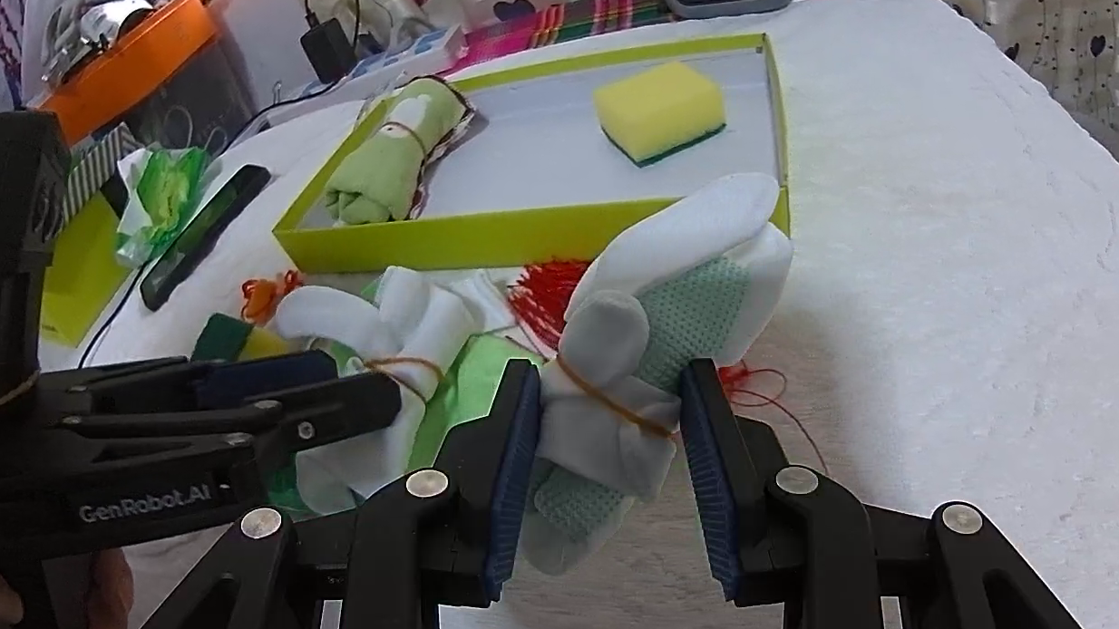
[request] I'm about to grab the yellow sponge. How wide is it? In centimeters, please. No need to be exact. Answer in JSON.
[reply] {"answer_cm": 6}
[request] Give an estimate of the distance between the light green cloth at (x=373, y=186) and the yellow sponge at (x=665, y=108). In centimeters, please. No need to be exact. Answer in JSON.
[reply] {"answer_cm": 16}
